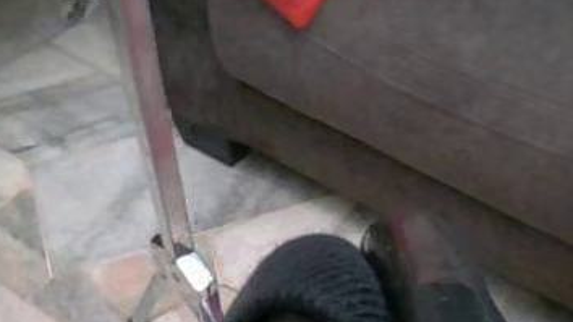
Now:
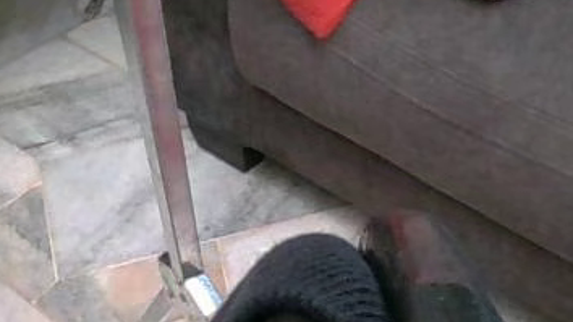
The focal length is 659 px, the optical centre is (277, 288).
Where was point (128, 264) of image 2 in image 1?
[121, 259]
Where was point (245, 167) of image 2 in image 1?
[231, 161]
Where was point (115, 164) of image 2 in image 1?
[104, 163]
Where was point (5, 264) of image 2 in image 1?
[0, 264]
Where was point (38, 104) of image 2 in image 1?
[25, 109]
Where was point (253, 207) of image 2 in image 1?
[241, 200]
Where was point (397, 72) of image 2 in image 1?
[373, 56]
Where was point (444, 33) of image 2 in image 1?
[416, 16]
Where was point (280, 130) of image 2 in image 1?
[264, 121]
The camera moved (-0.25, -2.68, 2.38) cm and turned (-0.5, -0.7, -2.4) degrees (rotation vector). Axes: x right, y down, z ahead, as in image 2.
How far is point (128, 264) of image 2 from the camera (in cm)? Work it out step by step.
Match in image 1: (121, 259)
Lens distortion: small
With the camera's turn undone = (121, 259) rotated by (0.5, 0.7, 2.4) degrees = (131, 247)
Shift in y = 247 - 264 = -17 px
Pixels from centre = 247 - 288 = -41 px
Depth = (focal length * move down - pixels from centre * move ahead) / shift = (659 * (-2.68) - (-41) * 2.38) / (-17) = (-1766.12 - (-97.58)) / (-17) = -1668.54 / (-17) = 98.1 cm
